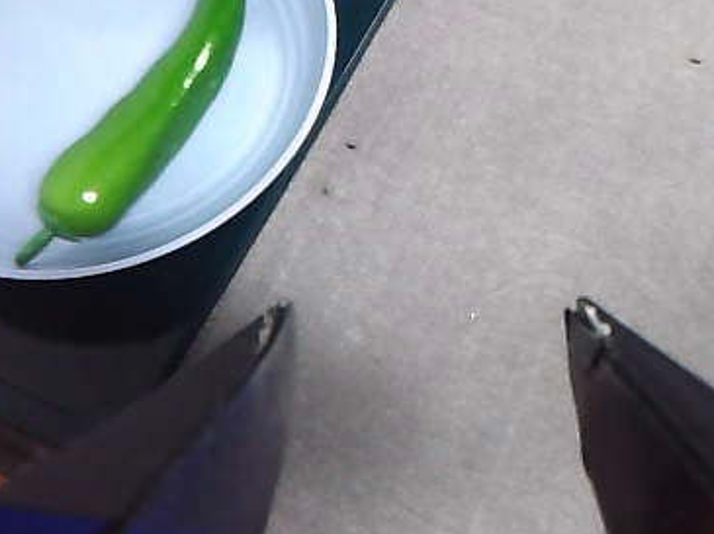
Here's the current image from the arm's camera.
Tell me how far into the scene the pepper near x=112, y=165 sits, measured from the camera.
Answer: It's roughly 332 millimeters from the lens.
The pepper: left or right of the hand?
Answer: Hmm, left.
